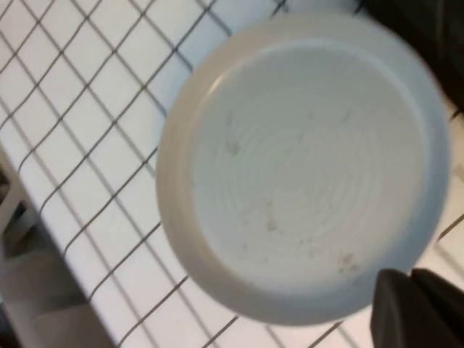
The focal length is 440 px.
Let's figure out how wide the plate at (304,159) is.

Roughly 0.215 m

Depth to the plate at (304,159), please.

Roughly 0.325 m

